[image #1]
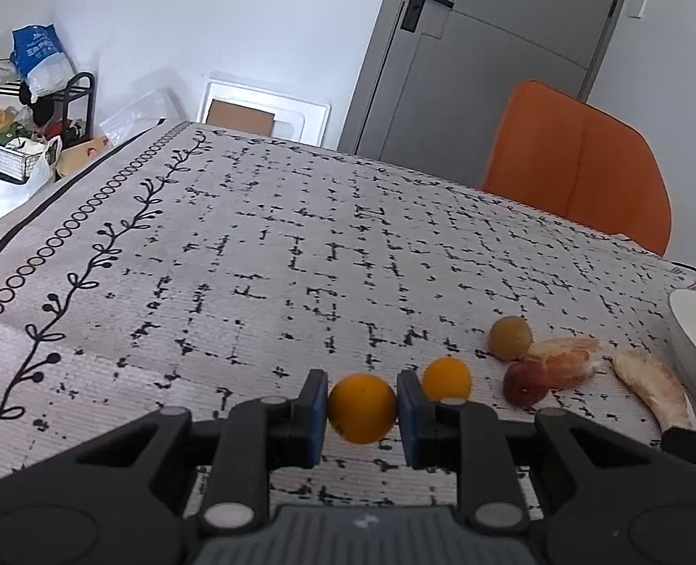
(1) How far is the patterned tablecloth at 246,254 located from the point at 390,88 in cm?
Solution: 147.2
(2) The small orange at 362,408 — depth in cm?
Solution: 12.6
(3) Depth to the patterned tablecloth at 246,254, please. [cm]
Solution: 26.8
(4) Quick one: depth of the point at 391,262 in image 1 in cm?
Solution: 30.9
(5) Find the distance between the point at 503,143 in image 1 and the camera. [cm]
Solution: 67.2
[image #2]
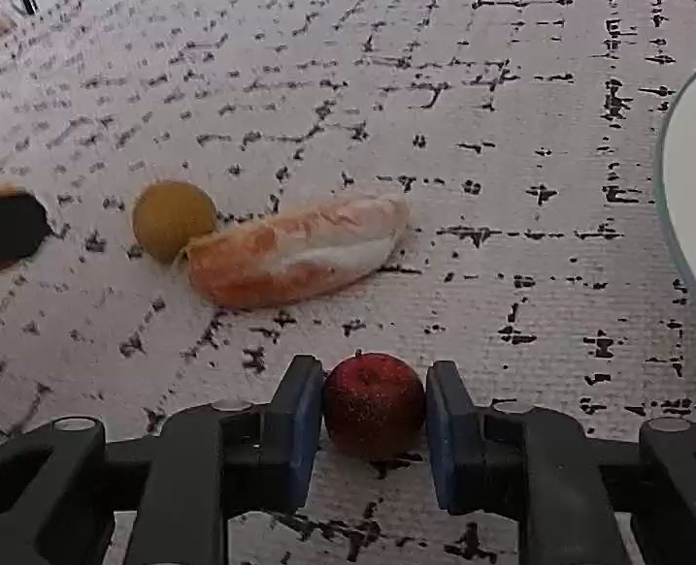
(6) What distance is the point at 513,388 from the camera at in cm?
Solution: 17.2
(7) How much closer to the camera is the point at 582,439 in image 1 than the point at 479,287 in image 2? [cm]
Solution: 11.7
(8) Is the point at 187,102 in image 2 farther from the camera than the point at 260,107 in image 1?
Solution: No
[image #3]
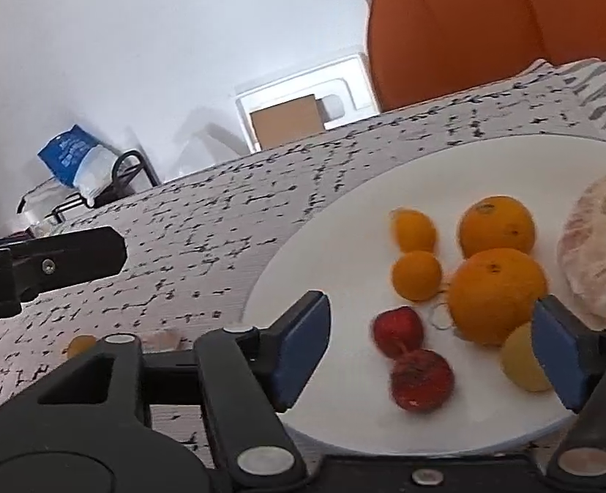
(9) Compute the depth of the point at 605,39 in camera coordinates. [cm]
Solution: 61.7
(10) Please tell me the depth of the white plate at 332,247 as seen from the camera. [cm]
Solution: 29.5
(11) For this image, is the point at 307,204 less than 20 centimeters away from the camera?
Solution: No
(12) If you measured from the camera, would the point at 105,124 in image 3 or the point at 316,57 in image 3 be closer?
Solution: point at 316,57 in image 3
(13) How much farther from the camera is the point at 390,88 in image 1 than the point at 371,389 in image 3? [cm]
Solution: 132.9
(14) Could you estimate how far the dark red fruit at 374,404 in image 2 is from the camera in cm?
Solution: 12.9
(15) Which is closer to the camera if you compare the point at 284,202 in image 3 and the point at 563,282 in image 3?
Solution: point at 563,282 in image 3
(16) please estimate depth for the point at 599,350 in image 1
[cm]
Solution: 25.7
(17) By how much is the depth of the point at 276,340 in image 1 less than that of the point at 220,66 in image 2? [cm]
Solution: 12.5
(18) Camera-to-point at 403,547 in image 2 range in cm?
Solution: 14.9
